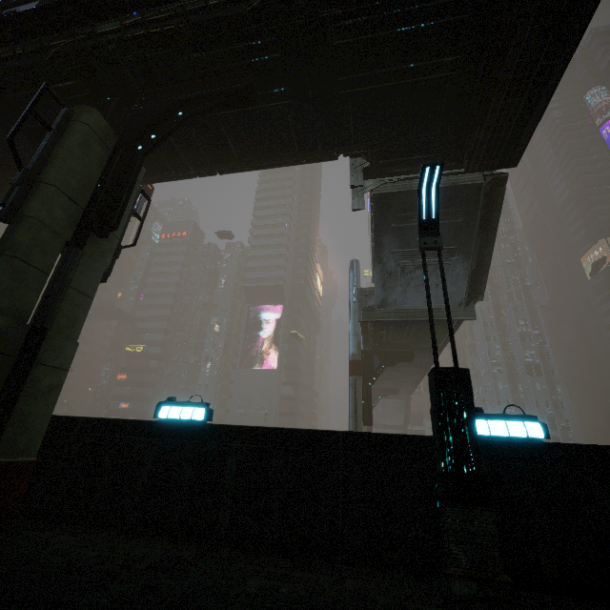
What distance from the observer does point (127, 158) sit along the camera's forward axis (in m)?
8.15

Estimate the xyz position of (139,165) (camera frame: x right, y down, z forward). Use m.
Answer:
(-4.38, -3.69, 8.07)

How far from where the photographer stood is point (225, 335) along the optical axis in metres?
68.9

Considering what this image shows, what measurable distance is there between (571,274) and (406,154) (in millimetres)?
83927

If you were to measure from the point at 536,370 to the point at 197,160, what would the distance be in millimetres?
65617

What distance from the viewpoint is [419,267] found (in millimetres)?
14125

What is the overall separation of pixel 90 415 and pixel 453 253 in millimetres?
78770

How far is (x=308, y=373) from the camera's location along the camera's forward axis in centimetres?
7988

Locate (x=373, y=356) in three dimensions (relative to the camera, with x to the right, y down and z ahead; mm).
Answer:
(4741, 3614, 21219)

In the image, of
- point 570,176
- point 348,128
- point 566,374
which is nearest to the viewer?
point 348,128

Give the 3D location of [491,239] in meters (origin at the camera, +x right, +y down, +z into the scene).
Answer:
(8.03, -2.81, 13.15)

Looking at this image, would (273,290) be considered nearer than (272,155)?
No

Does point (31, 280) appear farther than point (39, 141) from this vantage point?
No

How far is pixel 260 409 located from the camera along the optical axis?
58938 mm

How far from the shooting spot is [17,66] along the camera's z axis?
8.73 meters

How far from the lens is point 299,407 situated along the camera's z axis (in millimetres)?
61375

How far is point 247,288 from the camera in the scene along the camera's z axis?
68188mm

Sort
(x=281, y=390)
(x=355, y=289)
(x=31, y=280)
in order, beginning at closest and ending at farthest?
(x=31, y=280), (x=355, y=289), (x=281, y=390)

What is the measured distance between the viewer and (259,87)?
8867mm

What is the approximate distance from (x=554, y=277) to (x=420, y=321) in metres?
81.3

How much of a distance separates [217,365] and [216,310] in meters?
14.5

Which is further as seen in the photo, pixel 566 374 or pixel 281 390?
pixel 566 374

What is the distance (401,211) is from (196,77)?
8.68m
